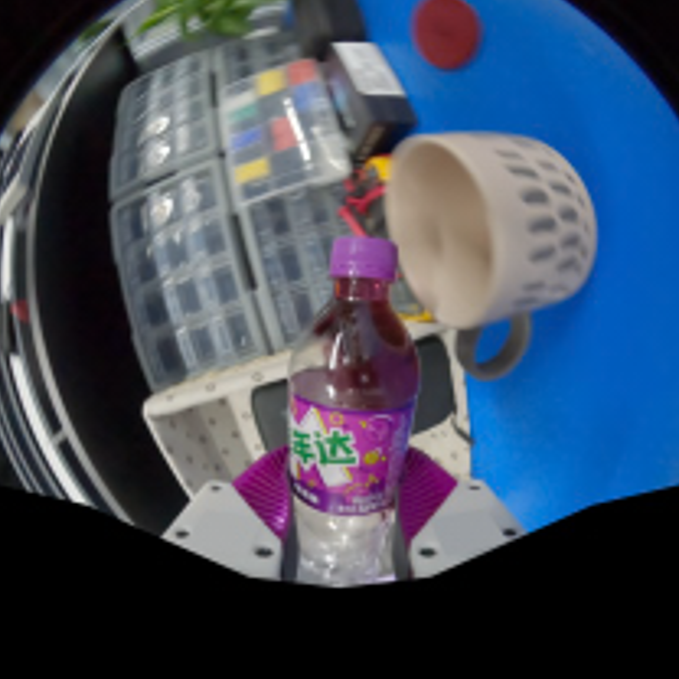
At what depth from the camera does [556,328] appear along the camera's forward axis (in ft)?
0.50

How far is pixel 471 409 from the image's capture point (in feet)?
0.99

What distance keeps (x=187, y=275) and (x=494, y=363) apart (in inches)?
13.30

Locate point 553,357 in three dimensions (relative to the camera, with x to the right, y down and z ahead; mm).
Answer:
(153, 15, 161)

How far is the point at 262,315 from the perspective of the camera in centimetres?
33.8

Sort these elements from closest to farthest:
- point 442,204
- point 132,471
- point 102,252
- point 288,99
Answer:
point 442,204 < point 288,99 < point 132,471 < point 102,252

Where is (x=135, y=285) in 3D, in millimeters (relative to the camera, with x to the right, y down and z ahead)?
(-267, -68, 298)

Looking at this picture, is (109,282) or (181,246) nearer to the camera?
(181,246)

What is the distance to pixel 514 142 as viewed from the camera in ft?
0.29

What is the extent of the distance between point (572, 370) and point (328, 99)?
35.7 cm

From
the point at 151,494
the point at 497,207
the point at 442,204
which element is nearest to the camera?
the point at 497,207

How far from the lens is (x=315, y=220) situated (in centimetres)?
33.5

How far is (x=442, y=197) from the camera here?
0.15 m

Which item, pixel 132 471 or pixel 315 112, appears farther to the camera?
pixel 132 471

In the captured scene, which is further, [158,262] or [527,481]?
[158,262]

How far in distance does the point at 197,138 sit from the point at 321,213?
216 mm

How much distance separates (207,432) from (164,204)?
0.30 meters

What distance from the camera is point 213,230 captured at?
0.31 m

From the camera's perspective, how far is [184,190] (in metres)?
0.29

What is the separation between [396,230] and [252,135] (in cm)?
23.9

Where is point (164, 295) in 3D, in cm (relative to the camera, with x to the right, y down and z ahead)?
(-22.1, -5.4, 31.0)

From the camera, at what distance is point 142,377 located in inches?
16.20

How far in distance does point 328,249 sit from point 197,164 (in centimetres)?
21.6
